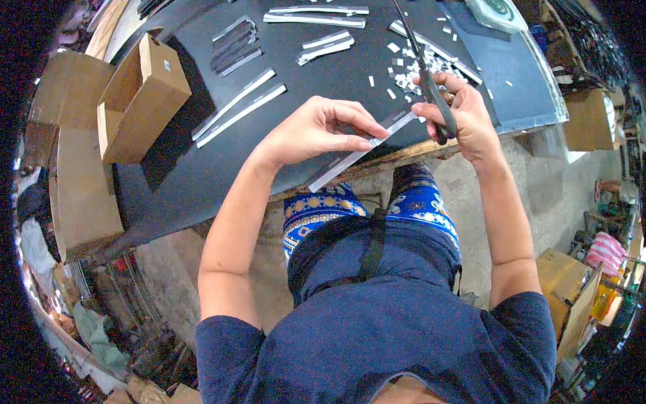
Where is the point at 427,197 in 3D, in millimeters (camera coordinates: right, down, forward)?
(236, -10, 435)

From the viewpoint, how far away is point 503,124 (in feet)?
0.884

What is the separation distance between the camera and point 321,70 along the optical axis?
0.308m

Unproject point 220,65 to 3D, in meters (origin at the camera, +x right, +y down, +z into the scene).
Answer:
(-0.213, -0.275, 0.324)

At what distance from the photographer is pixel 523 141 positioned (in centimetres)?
88.7

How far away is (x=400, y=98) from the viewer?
0.299 meters

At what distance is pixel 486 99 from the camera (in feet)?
0.878

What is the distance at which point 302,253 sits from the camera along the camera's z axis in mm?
405

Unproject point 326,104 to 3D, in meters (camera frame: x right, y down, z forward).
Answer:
(0.003, -0.104, 0.208)

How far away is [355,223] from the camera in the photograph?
1.318 feet

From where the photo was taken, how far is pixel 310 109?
0.678 ft

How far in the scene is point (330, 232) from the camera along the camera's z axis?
403mm
